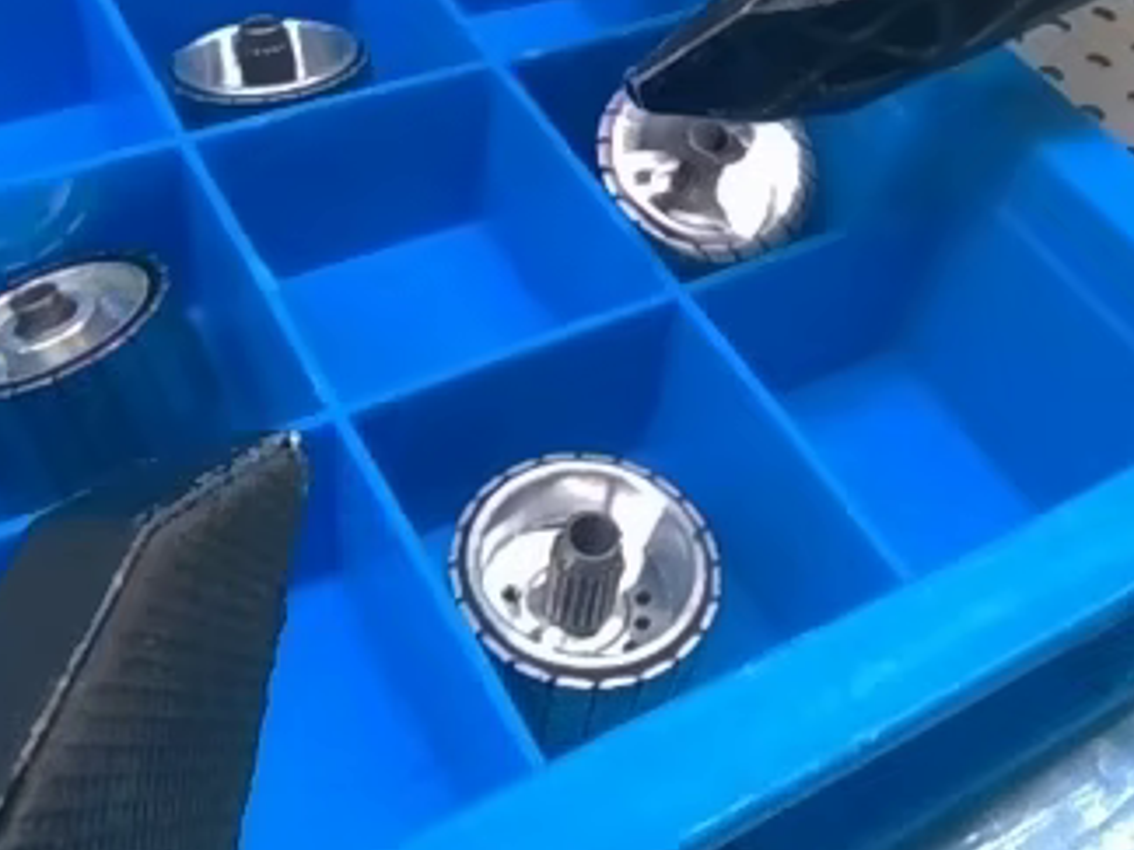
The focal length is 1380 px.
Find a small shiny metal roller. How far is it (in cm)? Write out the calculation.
Pixel: (705, 176)
Opposite edges: (599, 168), (807, 203)
Span in the image = √((807 - 599)² + (203 - 168)²) = 211 px
Real span ≈ 3.6 cm
Distance from the camera = focal length × real span / span in the image = 1380 × 3.6 / 211 = 23.5 cm
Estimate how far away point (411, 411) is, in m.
0.19
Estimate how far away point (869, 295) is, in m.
0.23
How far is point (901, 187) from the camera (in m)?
0.23
